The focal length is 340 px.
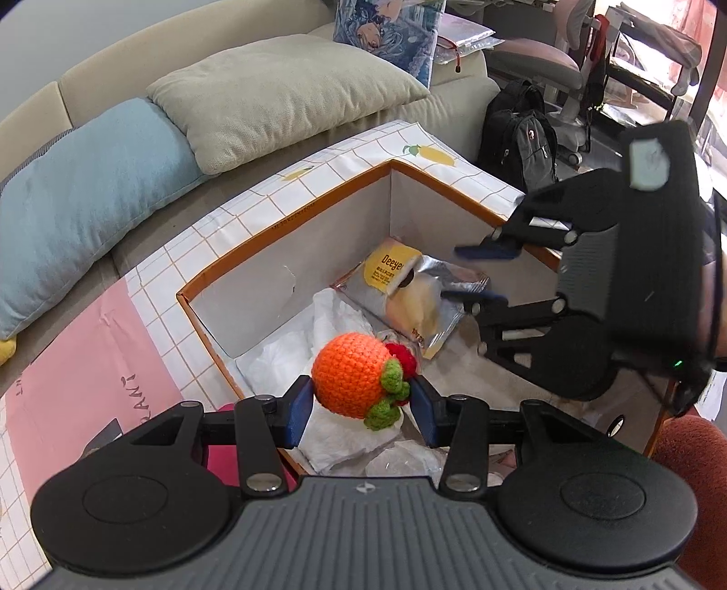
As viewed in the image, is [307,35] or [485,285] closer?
[485,285]

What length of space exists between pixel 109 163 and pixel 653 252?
1.874 feet

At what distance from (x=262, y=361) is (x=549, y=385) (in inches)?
9.03

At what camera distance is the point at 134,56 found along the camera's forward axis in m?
0.630

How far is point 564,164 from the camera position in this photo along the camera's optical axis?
1.177m

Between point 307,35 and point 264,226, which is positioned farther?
point 307,35

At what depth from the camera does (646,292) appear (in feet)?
0.232

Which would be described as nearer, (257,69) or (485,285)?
(485,285)

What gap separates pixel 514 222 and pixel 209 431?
194mm

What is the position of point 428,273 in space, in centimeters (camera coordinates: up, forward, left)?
(2.3, 27.2, -5.2)

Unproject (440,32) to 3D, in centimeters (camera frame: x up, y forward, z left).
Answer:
(68.2, 63.5, -19.2)

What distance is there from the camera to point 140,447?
0.204 feet

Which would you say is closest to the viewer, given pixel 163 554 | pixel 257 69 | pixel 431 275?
pixel 163 554

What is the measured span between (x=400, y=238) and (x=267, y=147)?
0.261 meters

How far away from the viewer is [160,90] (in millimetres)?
472

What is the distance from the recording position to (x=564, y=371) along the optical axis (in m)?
0.138

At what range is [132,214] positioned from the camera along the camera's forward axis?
0.379 meters

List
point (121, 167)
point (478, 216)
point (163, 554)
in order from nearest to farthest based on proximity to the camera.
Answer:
point (163, 554) < point (478, 216) < point (121, 167)

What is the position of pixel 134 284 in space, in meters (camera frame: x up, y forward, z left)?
(0.023, 0.352, 0.288)

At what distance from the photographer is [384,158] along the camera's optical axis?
0.462 m

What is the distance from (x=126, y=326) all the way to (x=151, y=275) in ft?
0.239

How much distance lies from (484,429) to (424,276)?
7.84 inches

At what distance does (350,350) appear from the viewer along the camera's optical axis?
0.473ft
